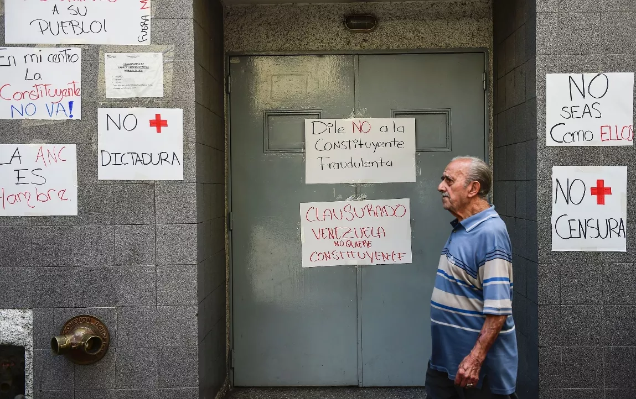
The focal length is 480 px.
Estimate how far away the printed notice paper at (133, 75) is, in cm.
302.3
